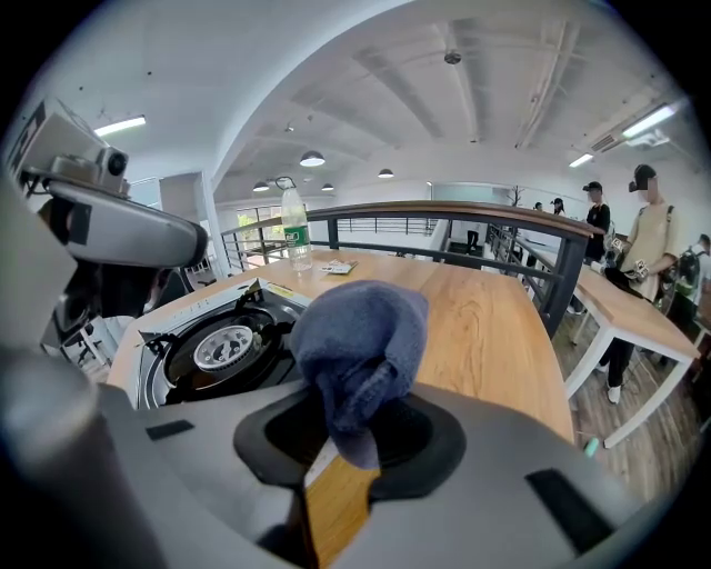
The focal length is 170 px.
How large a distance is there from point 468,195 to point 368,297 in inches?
269.51

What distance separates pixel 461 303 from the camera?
1.123ft

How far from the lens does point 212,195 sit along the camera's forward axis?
251.2cm

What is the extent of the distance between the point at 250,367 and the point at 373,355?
0.108 m

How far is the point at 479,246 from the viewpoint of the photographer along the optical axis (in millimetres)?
4987

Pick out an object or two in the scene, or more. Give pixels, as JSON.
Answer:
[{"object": "bunched blue cloth", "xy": [361, 339]}]

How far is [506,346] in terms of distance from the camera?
0.701 ft

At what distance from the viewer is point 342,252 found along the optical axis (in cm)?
81.7

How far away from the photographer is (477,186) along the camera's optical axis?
433.5 centimetres

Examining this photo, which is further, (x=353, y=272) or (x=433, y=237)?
(x=433, y=237)

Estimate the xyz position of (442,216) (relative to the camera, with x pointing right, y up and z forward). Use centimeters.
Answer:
(37.2, 31.8, 62.7)

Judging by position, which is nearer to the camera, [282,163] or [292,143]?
[292,143]

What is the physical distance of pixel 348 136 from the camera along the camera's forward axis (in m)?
3.829

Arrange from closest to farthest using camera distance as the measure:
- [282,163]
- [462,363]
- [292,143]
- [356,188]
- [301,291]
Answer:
[462,363], [301,291], [292,143], [282,163], [356,188]

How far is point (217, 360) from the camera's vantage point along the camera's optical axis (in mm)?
130

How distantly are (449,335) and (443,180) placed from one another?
21.227 feet

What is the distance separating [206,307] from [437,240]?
5184 millimetres

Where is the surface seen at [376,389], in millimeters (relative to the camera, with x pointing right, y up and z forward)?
(9, -40, 63)
